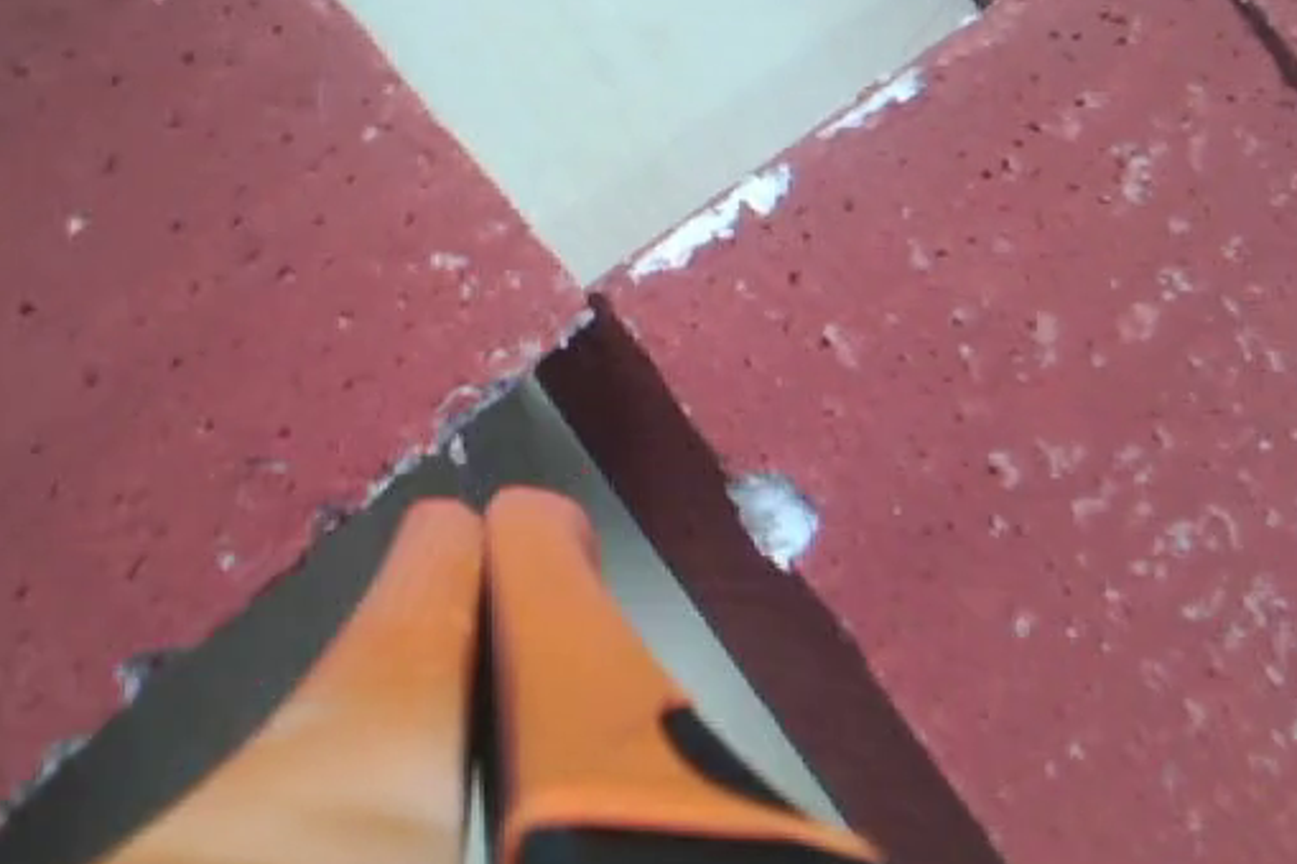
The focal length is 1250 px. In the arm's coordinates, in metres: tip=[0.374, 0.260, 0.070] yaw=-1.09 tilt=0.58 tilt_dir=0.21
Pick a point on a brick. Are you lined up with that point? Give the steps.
Brick: at (87, 266)
Going straight down, the gripper lands at: (426, 568)
Gap right in the image ≈ -0.044 m
Gap up in the image ≈ 0.037 m
Image right, in the arm's axes = (cos(yaw), sin(yaw)) = (cos(-1.09), sin(-1.09)) = (0.462, -0.887)
Image up, in the arm's axes = (-sin(yaw), cos(yaw)) = (0.887, 0.462)
Move = gap right × image right + gap up × image up = -0.044 × (0.462, -0.887) + 0.037 × (0.887, 0.462) = (0.012, 0.056) m
Target = tip + move = (0.374, 0.260) + (0.012, 0.056) = (0.386, 0.316) m
Distance to move = √(0.012² + 0.056²) = 0.057 m
Lined up (within 0.02 m)? 0.057 ≥ 0.02, so no
